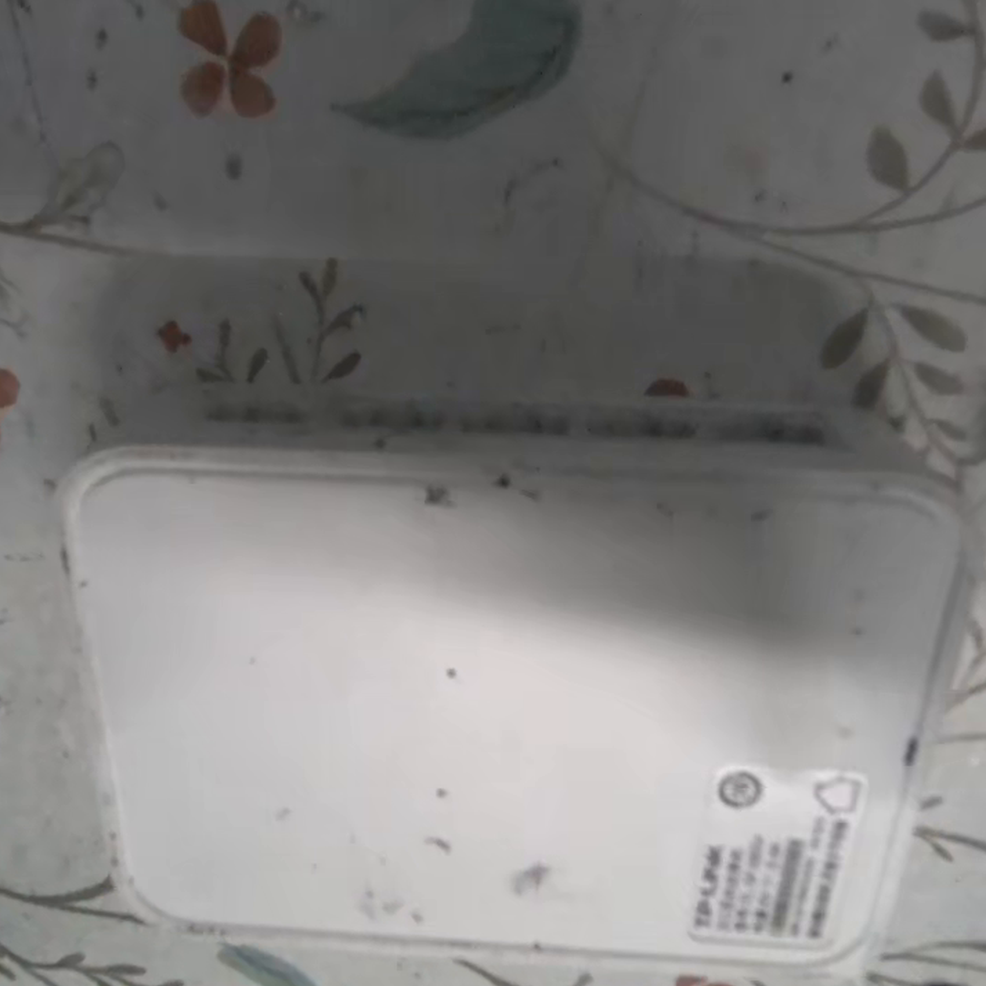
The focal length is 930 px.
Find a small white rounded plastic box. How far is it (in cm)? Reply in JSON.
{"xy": [513, 693], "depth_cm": 11.2}
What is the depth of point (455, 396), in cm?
12.1
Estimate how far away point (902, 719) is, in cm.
10.9
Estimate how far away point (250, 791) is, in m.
0.121
